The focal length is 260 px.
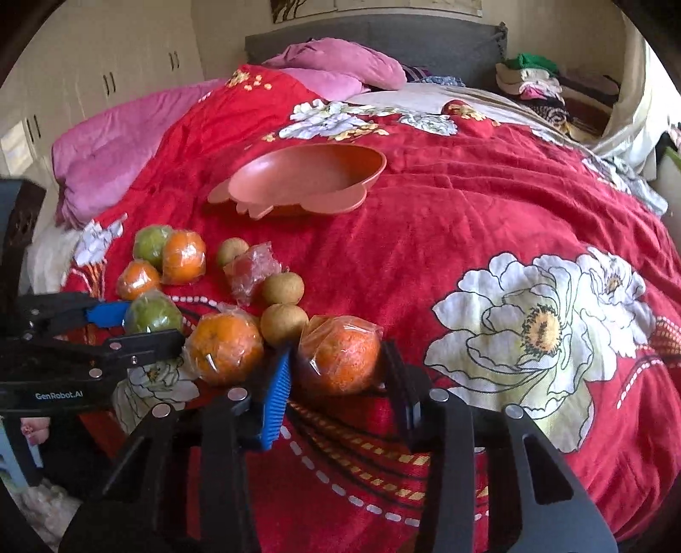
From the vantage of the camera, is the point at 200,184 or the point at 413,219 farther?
the point at 200,184

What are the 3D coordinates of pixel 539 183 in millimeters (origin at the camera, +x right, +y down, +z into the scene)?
(201, -96, 188)

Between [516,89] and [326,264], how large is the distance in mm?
1774

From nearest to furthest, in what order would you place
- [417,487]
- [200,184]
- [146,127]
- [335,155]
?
[417,487], [335,155], [200,184], [146,127]

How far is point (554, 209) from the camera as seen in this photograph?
0.572ft

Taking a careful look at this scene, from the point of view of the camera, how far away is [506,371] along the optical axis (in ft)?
0.31

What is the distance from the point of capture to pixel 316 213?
0.17 m

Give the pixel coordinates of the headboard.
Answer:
(382, 38)

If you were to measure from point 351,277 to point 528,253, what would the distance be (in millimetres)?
119

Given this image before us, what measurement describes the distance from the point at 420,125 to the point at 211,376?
16.66 inches

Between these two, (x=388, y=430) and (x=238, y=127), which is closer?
(x=388, y=430)

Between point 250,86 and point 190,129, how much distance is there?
168mm

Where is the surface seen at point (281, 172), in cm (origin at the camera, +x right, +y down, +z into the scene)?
(-6.1, -11.8, 26.4)

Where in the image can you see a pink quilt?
(128, 132)

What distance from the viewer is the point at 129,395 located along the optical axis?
11.6cm

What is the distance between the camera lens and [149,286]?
6.60 inches

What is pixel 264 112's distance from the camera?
1.450 feet

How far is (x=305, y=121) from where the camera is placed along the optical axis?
424mm

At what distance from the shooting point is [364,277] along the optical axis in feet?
0.50
